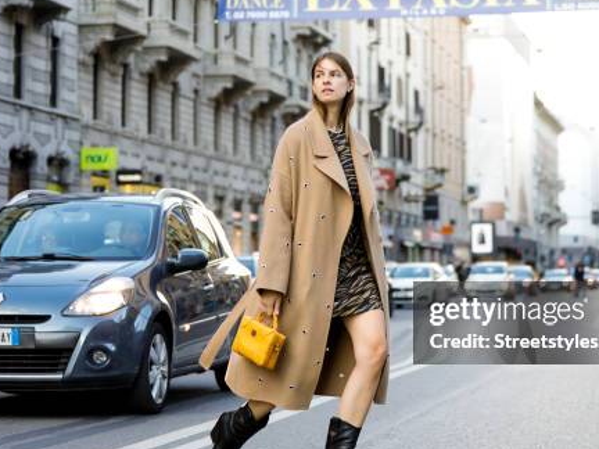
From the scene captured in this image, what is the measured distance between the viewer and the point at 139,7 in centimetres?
4122

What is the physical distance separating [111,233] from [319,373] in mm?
5416

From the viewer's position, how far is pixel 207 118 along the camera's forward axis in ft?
161

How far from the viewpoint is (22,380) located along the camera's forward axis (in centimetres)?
1049

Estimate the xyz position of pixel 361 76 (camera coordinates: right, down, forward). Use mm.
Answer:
(2867, -6861, 72033)

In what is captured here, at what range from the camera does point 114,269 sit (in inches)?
435

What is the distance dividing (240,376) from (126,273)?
4.41m

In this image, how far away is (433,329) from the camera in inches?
387

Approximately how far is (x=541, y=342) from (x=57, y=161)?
28.5 meters

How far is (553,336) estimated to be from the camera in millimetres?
10179

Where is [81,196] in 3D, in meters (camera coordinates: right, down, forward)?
(-1.73, -0.23, 12.37)

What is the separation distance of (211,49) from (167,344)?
126 feet

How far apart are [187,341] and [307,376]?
5.36 meters

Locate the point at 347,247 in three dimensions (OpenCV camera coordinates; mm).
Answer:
(206, 99, 6684)

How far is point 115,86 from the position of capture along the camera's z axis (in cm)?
4111

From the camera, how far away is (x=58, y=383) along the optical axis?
10.5 metres

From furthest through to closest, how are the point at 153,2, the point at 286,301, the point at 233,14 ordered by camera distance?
the point at 153,2
the point at 233,14
the point at 286,301

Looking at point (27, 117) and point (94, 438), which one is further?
point (27, 117)

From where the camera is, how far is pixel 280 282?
6523 mm

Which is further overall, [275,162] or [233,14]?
[233,14]

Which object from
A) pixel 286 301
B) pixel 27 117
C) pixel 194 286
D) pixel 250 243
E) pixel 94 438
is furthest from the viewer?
pixel 250 243

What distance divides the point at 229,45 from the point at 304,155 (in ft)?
146
